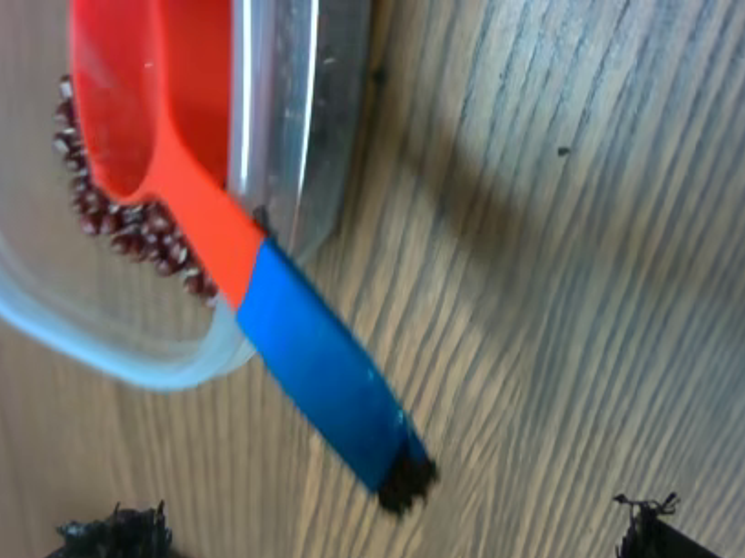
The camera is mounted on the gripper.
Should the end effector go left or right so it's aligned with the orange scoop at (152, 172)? left
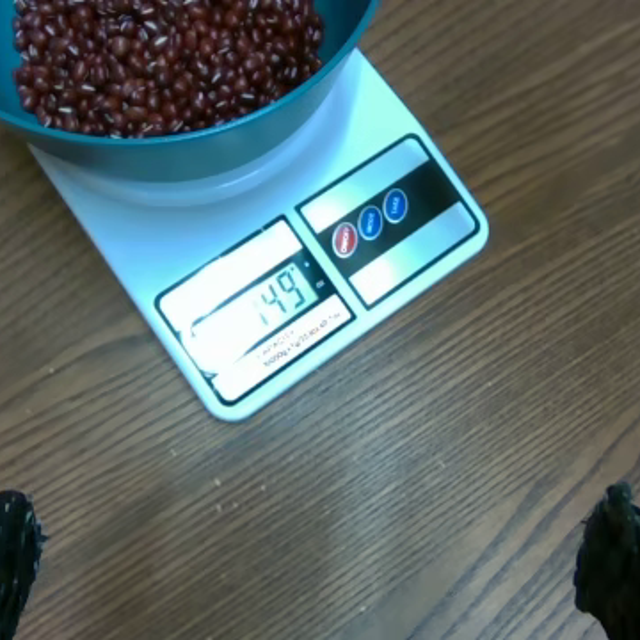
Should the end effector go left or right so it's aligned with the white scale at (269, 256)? left
